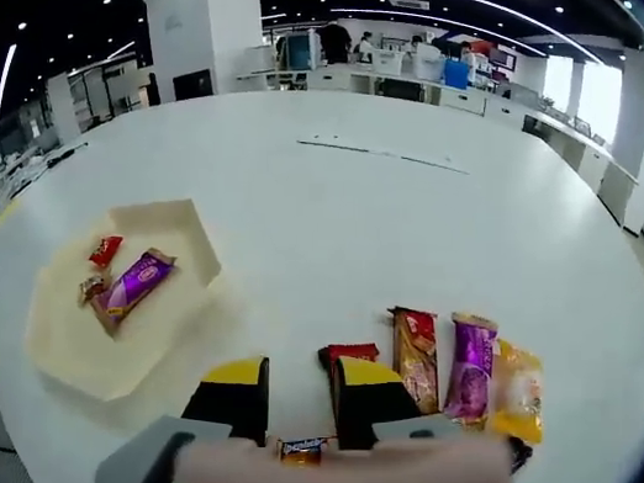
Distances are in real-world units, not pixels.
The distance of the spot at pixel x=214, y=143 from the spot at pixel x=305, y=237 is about 343 mm.
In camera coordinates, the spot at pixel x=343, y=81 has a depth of 1968 mm.
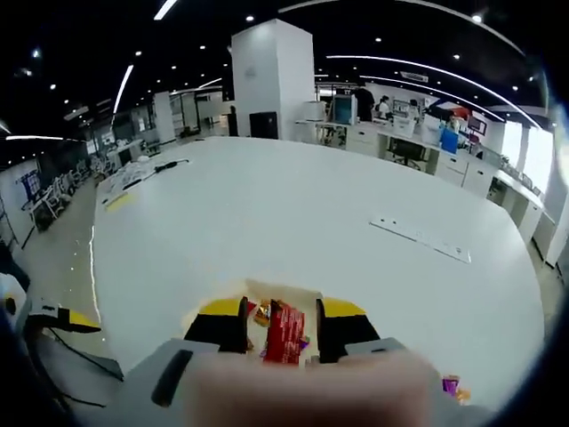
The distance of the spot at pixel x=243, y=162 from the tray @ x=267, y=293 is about 696 mm.
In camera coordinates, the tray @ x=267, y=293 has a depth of 253 mm.
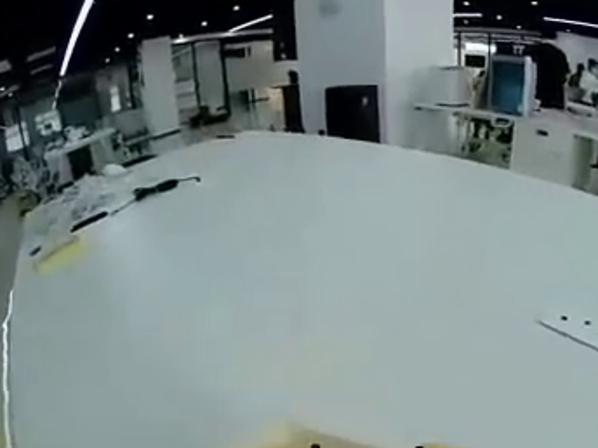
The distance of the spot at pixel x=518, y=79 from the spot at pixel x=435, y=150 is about 1375 mm.
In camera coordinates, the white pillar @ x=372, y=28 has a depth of 2550 mm.
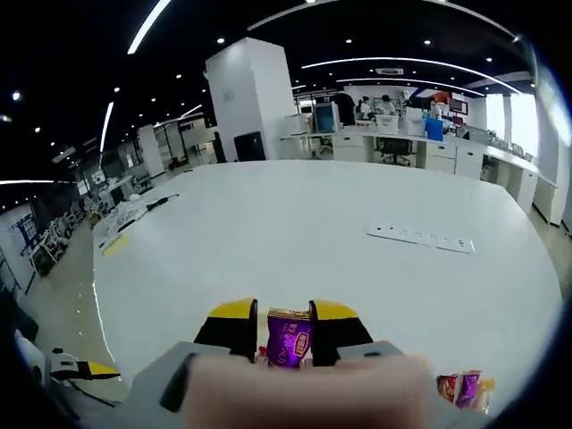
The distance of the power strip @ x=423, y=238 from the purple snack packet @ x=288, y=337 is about 401 mm.
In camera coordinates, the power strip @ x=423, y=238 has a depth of 351 mm.
